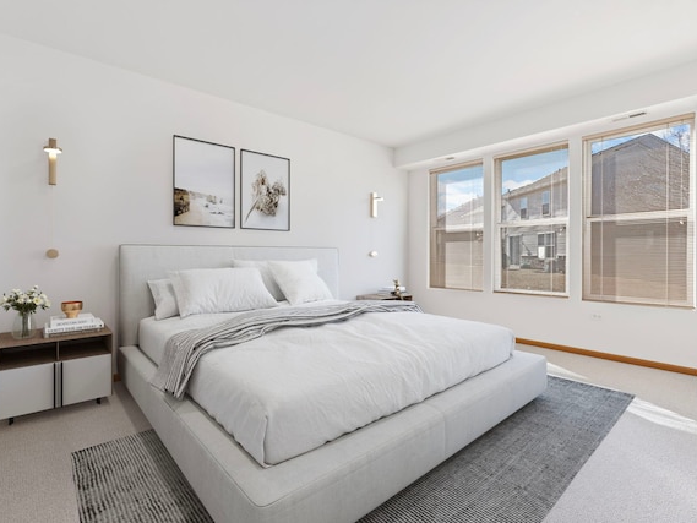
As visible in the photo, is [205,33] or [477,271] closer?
[205,33]

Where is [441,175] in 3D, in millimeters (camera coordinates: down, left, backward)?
(-1272, -1377, -5455)

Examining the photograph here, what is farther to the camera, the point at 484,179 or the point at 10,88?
the point at 484,179

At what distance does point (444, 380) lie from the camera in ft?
6.76

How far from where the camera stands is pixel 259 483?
4.11 ft

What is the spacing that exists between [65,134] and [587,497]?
4.12m

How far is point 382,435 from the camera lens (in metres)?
1.59

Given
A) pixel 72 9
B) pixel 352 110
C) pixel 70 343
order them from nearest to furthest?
pixel 72 9 → pixel 70 343 → pixel 352 110

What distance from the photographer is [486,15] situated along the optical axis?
242 centimetres

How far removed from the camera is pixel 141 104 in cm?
318

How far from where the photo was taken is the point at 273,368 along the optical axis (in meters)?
1.68

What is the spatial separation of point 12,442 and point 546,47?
4472 millimetres

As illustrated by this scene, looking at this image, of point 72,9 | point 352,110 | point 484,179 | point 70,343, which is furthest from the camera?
point 484,179

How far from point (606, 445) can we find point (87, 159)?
4190mm

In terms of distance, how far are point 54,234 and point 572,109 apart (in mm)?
4862

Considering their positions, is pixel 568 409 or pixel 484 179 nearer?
pixel 568 409

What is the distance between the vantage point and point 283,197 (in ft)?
13.7

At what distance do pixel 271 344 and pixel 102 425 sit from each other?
4.42 ft

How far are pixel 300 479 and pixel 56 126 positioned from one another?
10.4ft

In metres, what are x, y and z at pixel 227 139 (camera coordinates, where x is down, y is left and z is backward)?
(-1.26, 1.25, -3.71)

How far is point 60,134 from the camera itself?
9.19 ft

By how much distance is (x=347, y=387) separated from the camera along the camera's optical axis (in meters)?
1.60

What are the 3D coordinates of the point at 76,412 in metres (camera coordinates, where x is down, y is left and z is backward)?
(1.06, 1.91, -2.50)
